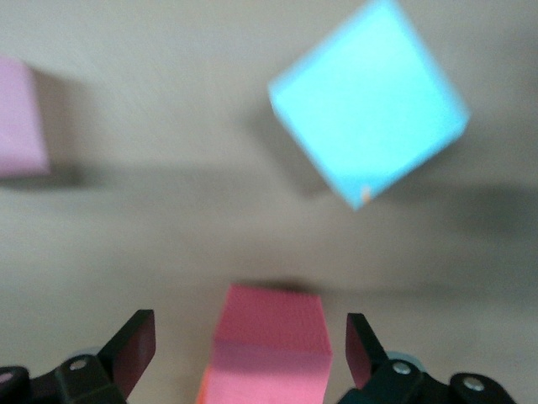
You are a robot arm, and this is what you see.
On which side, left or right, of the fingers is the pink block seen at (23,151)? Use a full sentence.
Relative to the end effector, the pink block seen at (23,151) falls on the left.
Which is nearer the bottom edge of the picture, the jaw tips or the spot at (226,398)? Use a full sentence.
The spot at (226,398) is nearer the bottom of the picture than the jaw tips.
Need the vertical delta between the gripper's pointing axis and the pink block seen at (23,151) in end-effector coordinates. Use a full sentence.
Seen from the wrist camera, the pink block seen at (23,151) sits off the gripper axis vertically, at 3.6 in up.
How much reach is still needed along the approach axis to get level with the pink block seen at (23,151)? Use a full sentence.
In the gripper's forward direction, the gap from the tips to the pink block seen at (23,151) measures 0.9 in.
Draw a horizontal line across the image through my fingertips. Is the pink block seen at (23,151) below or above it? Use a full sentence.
In the image, the pink block seen at (23,151) is above the fingertips.
